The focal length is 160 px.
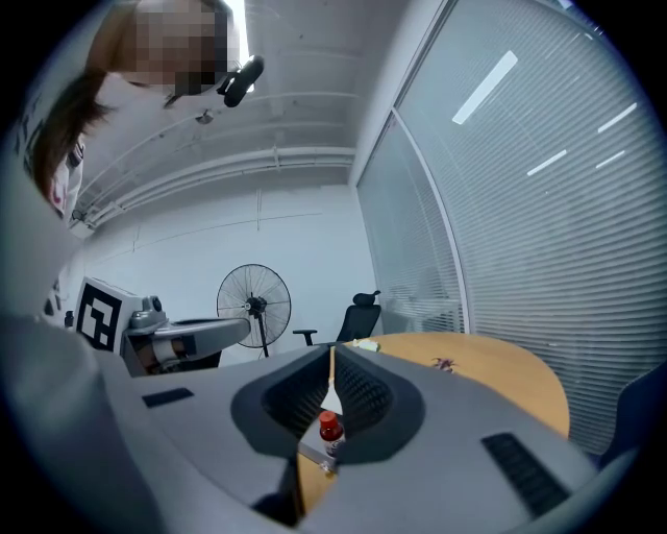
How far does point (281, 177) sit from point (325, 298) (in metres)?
1.92

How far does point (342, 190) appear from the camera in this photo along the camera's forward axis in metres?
2.17

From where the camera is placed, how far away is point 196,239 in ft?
5.93

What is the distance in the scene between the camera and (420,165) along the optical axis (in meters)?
0.86

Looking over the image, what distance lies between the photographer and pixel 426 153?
0.77 m

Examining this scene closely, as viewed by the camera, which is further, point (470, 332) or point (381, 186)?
point (381, 186)

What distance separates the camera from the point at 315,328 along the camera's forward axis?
69.40 inches

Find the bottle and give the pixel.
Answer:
(329, 429)

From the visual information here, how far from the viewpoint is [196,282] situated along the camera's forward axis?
1700 mm

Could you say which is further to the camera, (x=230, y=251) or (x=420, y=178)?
(x=230, y=251)

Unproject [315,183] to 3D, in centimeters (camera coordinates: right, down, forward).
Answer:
(-33.5, -128.8, 217.5)

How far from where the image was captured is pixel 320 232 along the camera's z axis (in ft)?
6.54

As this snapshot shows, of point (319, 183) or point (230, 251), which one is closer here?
point (230, 251)

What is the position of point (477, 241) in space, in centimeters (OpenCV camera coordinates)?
(65.7, -13.0, 59.1)

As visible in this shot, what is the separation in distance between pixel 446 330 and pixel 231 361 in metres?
2.27

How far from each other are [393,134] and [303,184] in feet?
4.91

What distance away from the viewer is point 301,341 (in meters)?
1.73

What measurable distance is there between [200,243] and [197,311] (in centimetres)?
93.7
